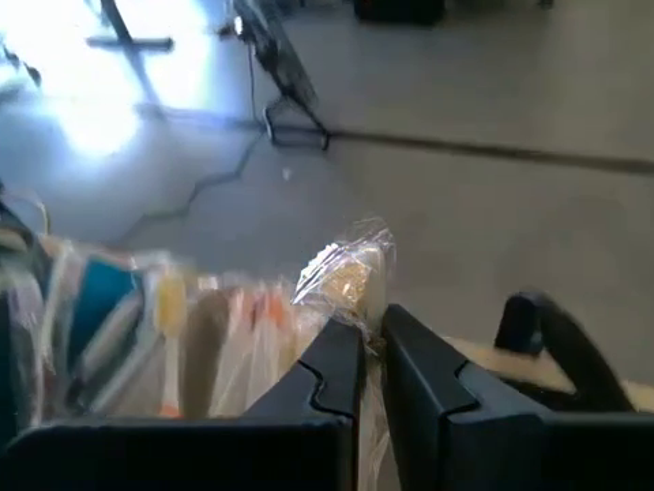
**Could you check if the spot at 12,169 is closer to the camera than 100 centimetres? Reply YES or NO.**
NO

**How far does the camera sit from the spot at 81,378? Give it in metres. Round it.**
0.26

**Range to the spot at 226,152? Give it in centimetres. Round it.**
200

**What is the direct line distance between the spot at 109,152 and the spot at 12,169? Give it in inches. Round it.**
20

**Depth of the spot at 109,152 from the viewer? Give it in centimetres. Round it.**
215

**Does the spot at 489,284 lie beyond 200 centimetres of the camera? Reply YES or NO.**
NO

